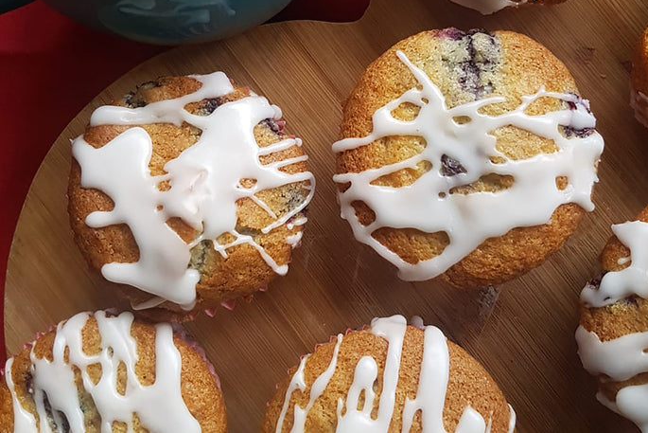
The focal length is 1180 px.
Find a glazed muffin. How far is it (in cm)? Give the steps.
Pixel: (466, 155)
Edge pixels: (340, 201), (589, 112)
Size in the image = sqrt((589 - 340)^2 + (201 - 112)^2) = 264 px
Actual size: about 7.3 cm
Depth = focal length * actual size / size in the image = 1180 * 7.3 / 264 = 32.6 cm
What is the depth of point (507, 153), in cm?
32.3
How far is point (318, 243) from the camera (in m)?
0.356
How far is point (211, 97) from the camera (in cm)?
33.4
